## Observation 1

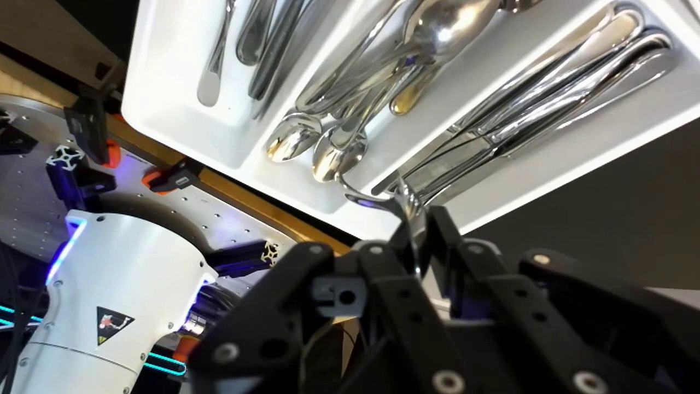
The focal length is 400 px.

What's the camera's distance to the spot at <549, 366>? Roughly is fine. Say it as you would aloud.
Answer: Seventy-four millimetres
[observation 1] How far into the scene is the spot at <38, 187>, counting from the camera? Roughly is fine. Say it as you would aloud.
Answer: Four hundred eighty-six millimetres
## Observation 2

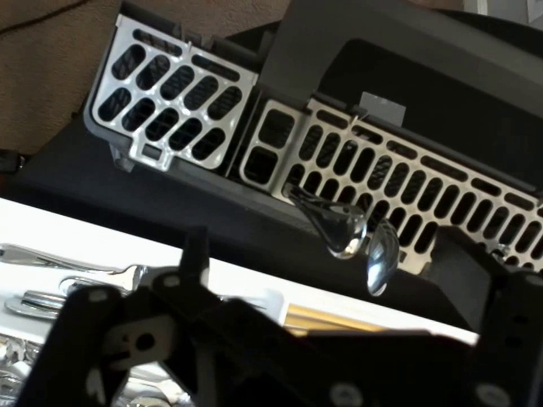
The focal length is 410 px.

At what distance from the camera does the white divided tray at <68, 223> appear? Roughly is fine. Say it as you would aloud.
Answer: Three hundred twenty-nine millimetres
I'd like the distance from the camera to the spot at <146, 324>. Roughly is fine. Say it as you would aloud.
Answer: One hundred ten millimetres
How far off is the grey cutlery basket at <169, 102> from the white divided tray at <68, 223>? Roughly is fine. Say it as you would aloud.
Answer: One hundred fifty millimetres
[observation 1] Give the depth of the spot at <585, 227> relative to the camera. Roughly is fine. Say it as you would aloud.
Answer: Three hundred eighty-nine millimetres
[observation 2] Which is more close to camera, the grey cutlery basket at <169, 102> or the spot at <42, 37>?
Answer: The grey cutlery basket at <169, 102>
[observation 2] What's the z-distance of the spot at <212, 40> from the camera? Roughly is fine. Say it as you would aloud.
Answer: Two hundred forty-six millimetres
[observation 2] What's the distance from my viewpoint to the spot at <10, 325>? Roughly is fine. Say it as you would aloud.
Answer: Three hundred twenty-two millimetres
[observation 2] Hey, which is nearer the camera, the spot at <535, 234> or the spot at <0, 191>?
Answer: The spot at <535, 234>
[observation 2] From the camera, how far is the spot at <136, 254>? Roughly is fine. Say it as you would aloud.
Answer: Three hundred sixty millimetres
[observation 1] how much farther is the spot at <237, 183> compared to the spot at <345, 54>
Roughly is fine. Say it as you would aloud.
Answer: Two hundred millimetres
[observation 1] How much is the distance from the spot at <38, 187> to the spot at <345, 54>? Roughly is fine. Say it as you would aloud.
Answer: Four hundred forty-four millimetres
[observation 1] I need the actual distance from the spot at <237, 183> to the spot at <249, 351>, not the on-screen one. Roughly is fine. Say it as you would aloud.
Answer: Three hundred ninety-seven millimetres
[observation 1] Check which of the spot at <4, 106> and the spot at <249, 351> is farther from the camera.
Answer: The spot at <4, 106>
